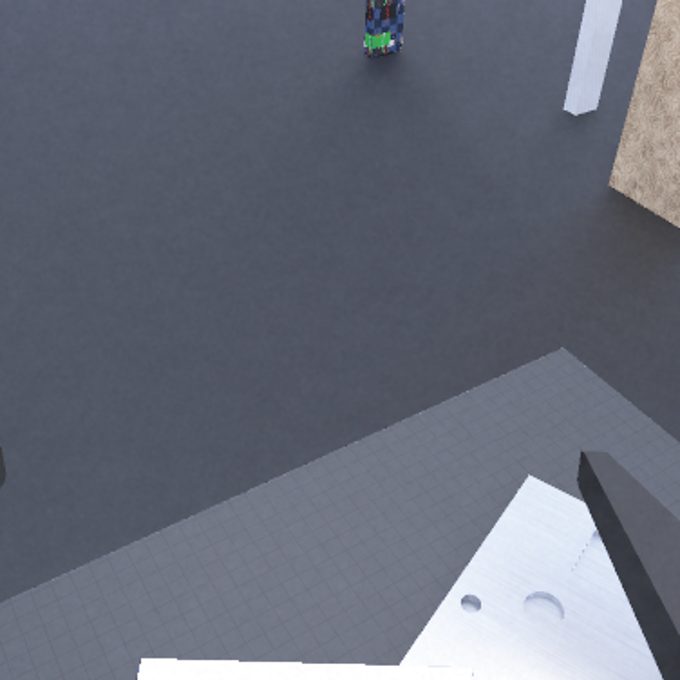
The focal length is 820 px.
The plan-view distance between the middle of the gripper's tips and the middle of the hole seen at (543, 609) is 0.14 metres.
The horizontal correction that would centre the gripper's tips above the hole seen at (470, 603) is 0.12 metres.
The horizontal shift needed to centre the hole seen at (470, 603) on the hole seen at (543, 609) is 0.03 metres.
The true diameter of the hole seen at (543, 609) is 0.02 metres.
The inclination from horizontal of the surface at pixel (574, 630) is 0 deg.
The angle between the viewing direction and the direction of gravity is 49 deg.
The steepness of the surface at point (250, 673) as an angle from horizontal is 0 deg.
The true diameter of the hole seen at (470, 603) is 0.01 metres.
